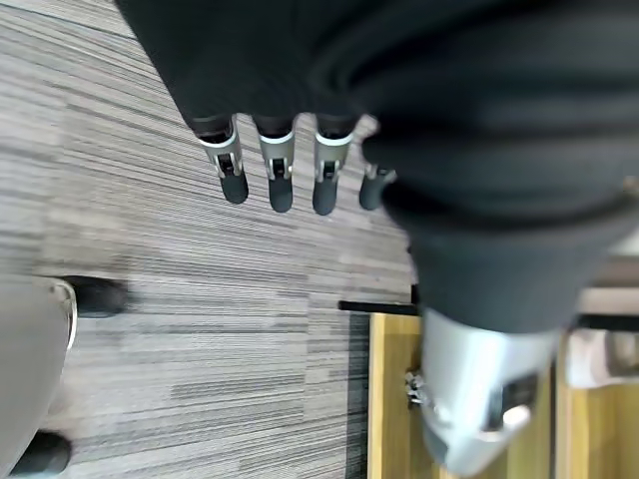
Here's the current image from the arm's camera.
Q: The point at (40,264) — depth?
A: 468 millimetres
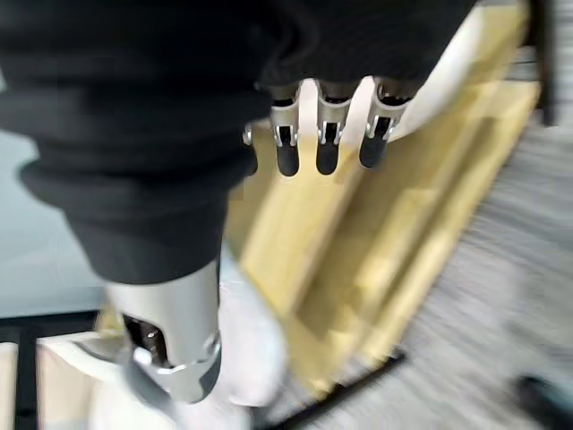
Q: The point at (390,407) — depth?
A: 578 millimetres
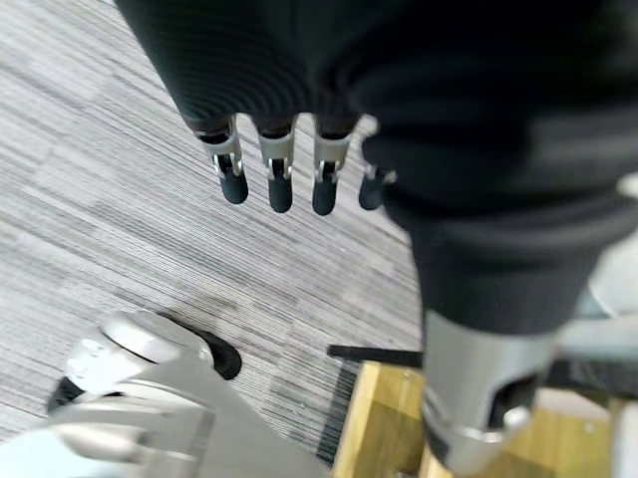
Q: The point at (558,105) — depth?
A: 41 millimetres
